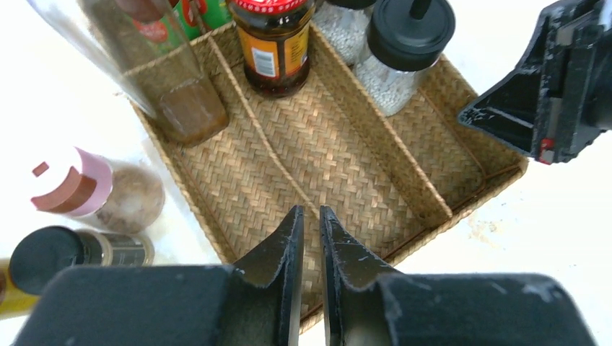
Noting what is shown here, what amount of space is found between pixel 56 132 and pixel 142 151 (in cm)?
9.0

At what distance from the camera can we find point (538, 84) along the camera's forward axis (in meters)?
0.21

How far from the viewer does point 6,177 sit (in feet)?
0.97

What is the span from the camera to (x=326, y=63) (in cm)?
29.4

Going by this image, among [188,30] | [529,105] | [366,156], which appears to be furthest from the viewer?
[366,156]

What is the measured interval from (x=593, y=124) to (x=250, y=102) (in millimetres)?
274

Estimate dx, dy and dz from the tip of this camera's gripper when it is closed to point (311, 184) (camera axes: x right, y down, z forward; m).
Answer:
(0.000, -0.009, 0.154)

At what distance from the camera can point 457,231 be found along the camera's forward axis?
0.30 m

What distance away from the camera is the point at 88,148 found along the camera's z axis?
30.8 centimetres

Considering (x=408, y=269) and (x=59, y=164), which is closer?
(x=408, y=269)

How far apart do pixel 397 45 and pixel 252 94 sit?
15.6cm

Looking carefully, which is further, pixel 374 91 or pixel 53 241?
pixel 374 91

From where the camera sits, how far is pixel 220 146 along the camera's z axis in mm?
311

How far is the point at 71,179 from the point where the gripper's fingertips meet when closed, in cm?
15.6

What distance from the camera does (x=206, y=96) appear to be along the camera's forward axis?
0.820 feet

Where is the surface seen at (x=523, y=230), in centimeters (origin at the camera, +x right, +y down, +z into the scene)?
(20.8, 5.6, 30.3)

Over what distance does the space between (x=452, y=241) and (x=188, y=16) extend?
312 mm

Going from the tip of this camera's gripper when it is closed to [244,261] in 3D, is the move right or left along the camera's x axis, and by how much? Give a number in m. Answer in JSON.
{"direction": "left", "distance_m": 0.018}

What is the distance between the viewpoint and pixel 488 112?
10.04 inches

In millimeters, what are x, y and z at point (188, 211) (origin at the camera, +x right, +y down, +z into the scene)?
(-118, 37, 297)

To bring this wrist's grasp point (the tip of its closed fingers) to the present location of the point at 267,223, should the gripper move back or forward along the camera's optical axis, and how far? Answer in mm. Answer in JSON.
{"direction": "forward", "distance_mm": 145}

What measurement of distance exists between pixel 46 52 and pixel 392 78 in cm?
36.3

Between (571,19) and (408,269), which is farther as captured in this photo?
(571,19)

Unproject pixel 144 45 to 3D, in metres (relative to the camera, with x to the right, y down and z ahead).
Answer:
(-0.090, -0.069, 0.166)

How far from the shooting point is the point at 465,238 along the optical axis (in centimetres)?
29.9

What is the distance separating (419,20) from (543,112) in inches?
4.12

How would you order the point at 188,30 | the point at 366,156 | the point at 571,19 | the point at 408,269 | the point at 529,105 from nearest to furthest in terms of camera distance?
the point at 408,269
the point at 571,19
the point at 529,105
the point at 188,30
the point at 366,156
